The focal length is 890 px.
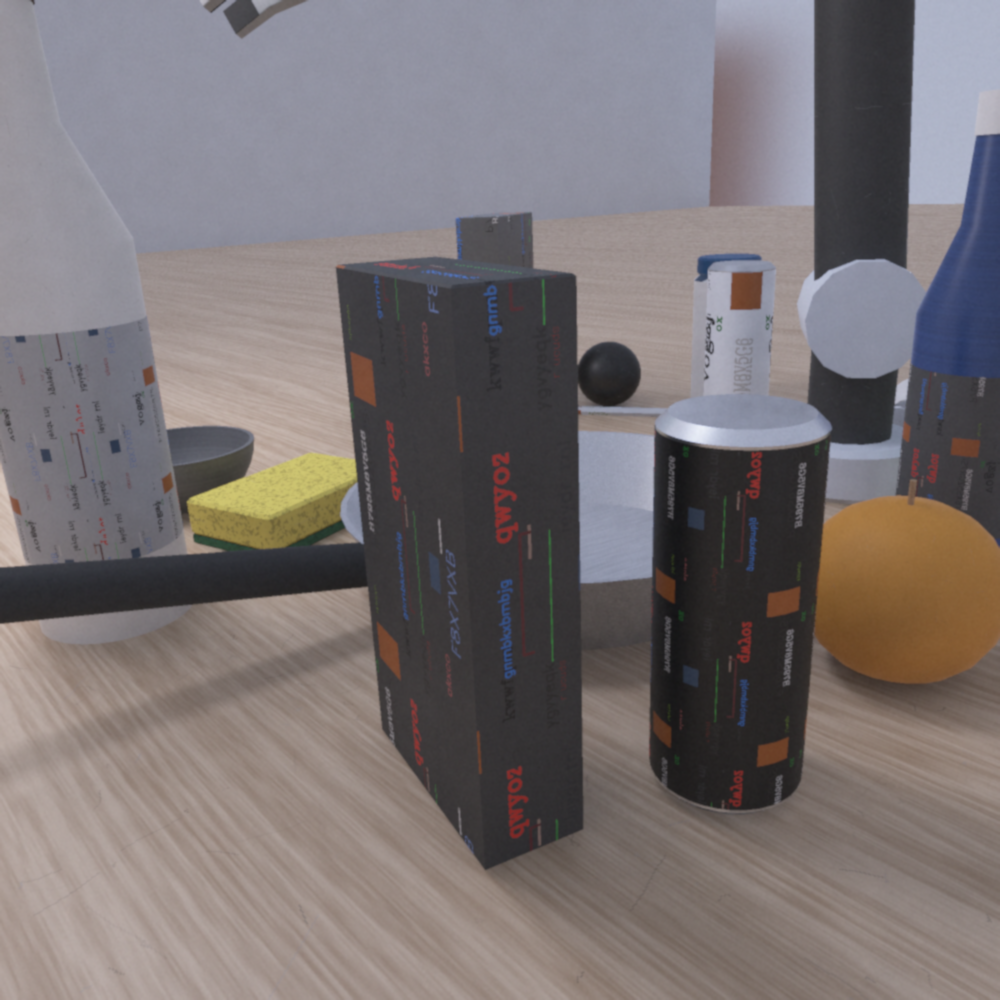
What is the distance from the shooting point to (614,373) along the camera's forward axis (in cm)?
80.7

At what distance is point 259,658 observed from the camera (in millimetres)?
416

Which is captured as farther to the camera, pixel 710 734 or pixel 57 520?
pixel 57 520

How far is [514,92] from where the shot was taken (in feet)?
14.68

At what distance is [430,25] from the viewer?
4.08 metres

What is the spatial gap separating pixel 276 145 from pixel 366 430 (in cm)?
383.8

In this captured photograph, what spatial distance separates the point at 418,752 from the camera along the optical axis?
1.045 ft

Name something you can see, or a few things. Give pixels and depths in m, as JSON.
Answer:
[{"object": "can", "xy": [734, 596], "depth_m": 0.270}]

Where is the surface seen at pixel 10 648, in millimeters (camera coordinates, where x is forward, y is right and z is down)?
(435, -238, 72)

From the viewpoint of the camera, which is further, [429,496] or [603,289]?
[603,289]

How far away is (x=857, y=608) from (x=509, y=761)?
159 mm

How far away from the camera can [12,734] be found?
0.36m

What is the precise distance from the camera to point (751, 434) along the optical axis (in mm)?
255

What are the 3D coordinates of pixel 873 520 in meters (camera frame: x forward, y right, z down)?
(0.355, 0.148, 0.008)

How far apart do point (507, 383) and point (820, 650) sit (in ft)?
0.78

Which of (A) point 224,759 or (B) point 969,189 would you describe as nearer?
(A) point 224,759

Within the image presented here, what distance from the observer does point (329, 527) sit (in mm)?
557

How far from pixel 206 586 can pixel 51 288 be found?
144 millimetres
